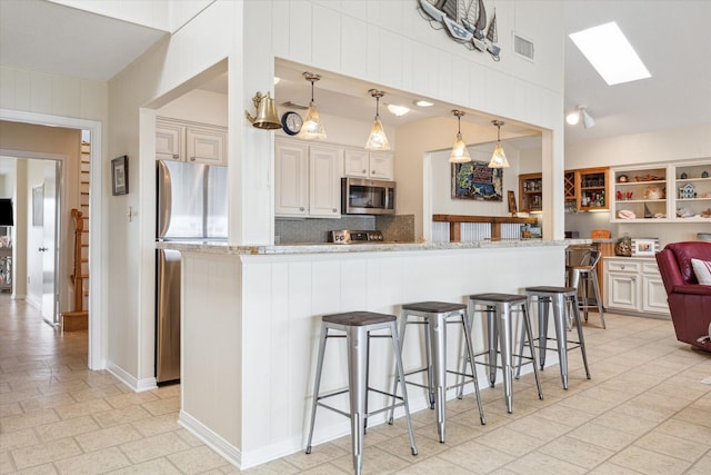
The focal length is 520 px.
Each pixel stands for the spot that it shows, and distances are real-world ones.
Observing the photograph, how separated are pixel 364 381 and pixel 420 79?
197cm

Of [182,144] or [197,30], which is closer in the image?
[197,30]

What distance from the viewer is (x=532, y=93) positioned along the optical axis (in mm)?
4340

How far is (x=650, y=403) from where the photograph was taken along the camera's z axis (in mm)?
3422

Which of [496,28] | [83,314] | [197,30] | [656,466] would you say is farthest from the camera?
[83,314]

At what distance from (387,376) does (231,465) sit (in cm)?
105

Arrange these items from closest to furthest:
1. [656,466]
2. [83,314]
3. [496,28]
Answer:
1. [656,466]
2. [496,28]
3. [83,314]

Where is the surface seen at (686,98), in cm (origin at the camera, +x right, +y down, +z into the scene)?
(381, -160, 598)

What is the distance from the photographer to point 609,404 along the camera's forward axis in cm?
340

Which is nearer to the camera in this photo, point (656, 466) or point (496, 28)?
point (656, 466)

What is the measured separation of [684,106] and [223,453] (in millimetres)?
6299

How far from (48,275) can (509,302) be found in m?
6.37

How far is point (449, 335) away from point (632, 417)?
1.19 metres

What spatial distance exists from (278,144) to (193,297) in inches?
106

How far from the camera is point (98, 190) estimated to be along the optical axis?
13.9 feet

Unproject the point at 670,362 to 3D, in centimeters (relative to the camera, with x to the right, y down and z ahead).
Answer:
(275, 109, 453)

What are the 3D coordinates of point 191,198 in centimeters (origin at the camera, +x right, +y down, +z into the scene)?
(-124, -29, 393)

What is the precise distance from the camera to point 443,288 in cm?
351

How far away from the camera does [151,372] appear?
3.77 m

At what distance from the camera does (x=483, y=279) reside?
3834mm

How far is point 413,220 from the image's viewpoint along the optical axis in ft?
20.6

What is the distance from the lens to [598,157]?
7.20 m

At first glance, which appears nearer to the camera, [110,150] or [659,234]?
[110,150]
